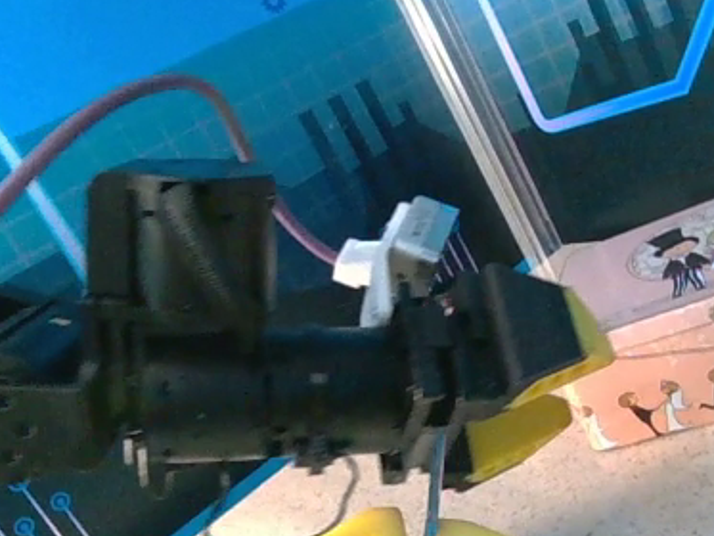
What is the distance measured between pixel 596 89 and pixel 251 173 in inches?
24.69

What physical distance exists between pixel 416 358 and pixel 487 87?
28.29 inches

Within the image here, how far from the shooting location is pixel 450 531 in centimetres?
8.6

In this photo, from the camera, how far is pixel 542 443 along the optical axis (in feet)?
1.22

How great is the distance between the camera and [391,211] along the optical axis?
92.0 cm

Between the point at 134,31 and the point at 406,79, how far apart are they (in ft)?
1.06

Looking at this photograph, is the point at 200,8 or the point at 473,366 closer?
the point at 473,366

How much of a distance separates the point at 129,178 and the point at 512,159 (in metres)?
0.75

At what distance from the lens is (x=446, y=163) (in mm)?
960

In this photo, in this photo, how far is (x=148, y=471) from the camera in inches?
12.03

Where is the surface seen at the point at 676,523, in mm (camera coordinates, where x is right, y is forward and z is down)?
(180, 404, 144)

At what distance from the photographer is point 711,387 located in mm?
454

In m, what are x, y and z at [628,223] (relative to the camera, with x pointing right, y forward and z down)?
(0.325, 0.874, -0.054)

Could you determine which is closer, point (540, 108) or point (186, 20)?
point (186, 20)

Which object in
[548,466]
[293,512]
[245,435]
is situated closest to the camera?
[245,435]

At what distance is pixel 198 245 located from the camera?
0.28 metres

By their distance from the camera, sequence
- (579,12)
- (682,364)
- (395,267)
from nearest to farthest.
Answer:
(395,267) < (682,364) < (579,12)

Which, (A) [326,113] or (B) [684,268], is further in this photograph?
(A) [326,113]

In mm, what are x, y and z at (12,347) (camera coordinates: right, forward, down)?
(-133, 301, 31)

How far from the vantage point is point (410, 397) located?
0.30m

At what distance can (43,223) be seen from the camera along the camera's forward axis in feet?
2.45

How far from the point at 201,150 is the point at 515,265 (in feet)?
1.44

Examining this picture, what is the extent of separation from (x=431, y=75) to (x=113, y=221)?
0.73 m
